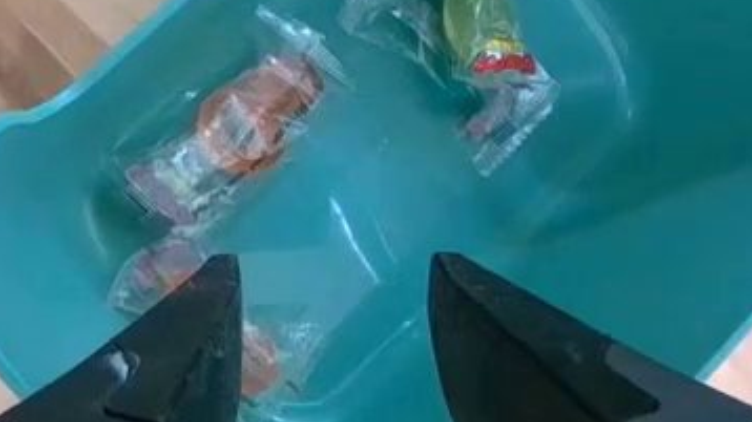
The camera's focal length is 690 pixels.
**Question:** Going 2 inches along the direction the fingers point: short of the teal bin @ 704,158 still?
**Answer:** Yes

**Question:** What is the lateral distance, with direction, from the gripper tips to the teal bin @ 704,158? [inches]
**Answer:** Right by 4.5 inches

